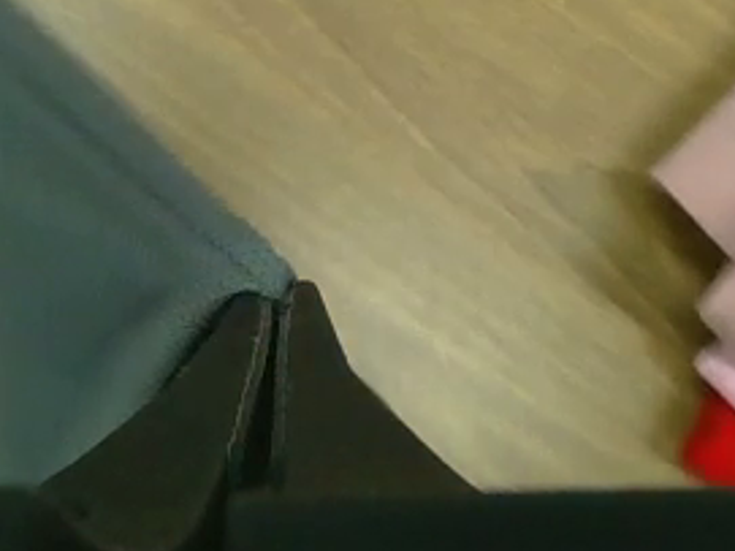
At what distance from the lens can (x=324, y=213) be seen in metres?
0.251

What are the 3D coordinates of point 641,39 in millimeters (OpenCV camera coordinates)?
(67, -58, 261)

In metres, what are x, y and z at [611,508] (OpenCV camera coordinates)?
(0.008, 0.007, 0.035)

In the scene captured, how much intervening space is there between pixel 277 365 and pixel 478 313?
14.7 centimetres

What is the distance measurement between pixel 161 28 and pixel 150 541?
19.5 cm

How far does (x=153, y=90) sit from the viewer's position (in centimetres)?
24.3

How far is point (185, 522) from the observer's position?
0.240ft

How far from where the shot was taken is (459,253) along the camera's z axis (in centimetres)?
25.6

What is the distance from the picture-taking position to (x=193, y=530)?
69mm

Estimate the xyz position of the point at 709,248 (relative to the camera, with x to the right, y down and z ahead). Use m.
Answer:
(0.083, -0.007, 0.265)

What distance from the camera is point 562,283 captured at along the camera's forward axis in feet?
0.852

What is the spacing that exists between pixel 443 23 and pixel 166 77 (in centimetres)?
6.7

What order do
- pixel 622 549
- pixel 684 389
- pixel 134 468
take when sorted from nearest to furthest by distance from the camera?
pixel 622 549, pixel 134 468, pixel 684 389

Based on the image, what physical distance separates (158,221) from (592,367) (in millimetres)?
109

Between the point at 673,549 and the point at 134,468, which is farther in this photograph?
the point at 134,468

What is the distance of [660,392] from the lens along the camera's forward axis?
264mm

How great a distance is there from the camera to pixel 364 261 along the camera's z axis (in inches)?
9.93

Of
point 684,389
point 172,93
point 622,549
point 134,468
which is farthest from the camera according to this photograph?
point 684,389

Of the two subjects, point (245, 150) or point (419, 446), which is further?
point (245, 150)

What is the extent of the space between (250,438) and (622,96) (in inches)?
7.41

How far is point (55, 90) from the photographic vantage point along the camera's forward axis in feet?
0.794

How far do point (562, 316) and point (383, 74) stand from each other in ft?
0.236

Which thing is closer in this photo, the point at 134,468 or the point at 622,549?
the point at 622,549
